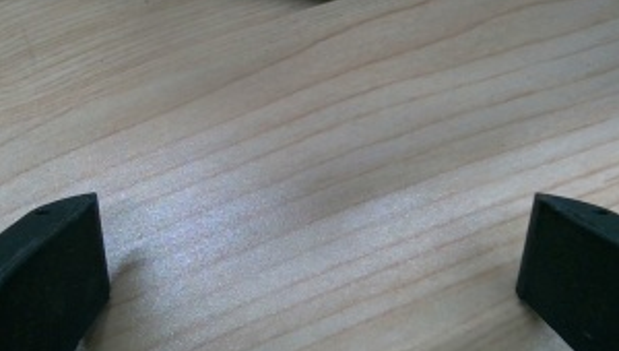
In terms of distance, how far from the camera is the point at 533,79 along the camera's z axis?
6.38 inches

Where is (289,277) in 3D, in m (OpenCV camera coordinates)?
(-0.006, 0.028, 0.121)

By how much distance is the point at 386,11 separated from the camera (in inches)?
6.87

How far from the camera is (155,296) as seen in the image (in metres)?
0.116

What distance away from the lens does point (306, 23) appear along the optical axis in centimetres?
16.9

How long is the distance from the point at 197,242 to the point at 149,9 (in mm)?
98

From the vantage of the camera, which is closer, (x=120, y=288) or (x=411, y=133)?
(x=120, y=288)

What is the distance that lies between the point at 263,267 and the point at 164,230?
3.1cm

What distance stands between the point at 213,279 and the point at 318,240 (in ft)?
0.102

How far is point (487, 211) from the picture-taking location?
13.6 cm

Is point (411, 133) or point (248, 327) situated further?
point (411, 133)

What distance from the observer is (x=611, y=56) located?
0.557 ft

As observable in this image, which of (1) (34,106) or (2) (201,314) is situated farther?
(1) (34,106)

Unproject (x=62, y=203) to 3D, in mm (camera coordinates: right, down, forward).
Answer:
(-50, 6, 87)

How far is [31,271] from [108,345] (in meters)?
0.050

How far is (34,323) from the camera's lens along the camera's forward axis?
6.7cm

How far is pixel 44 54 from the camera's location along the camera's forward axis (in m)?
0.154

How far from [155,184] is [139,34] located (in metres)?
0.065

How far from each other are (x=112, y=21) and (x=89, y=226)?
0.108 meters

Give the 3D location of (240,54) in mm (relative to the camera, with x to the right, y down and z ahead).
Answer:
(-25, -43, 159)

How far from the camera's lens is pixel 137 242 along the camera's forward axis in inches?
4.82
